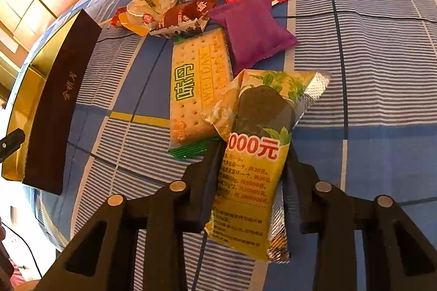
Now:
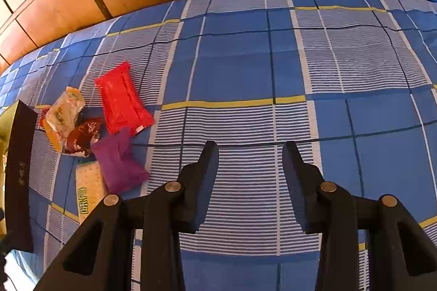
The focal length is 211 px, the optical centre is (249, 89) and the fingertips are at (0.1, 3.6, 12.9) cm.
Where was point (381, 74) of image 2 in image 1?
out of view
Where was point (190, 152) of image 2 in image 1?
[347, 17]
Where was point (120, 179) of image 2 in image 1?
[261, 41]
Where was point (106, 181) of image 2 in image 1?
[234, 48]
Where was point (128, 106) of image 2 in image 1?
out of view
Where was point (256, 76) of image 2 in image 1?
out of view
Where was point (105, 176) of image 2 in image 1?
[232, 40]
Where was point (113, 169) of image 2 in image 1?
[252, 28]
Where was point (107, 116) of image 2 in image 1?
out of view
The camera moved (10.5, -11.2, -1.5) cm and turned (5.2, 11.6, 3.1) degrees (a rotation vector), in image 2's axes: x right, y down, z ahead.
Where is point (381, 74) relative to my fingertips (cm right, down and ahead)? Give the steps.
Match in image 1: out of view, so can't triangulate
Estimated depth ≈ 22.2 cm
Right of the camera ≈ 16.1 cm
Down from the camera ≈ -1.9 cm
From the fingertips = (right, down, depth) − fingertips = (16.1, -1.9, 22.2) − (0.1, 3.6, 12.9) = (16.0, -5.5, 9.3) cm
If I closed now, would that point be between the fingertips? no
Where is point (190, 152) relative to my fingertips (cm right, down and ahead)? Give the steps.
Match in image 1: (347, 17)
Lens distortion: too large to triangulate
Estimated depth ≈ 19.9 cm
Right of the camera ≈ -5.9 cm
Down from the camera ≈ 6.2 cm
From the fingertips = (right, down, depth) − fingertips = (-5.9, 6.2, 19.9) − (0.1, 3.6, 12.9) = (-6.0, 2.6, 7.0) cm
If I closed now, would that point be between the fingertips? no
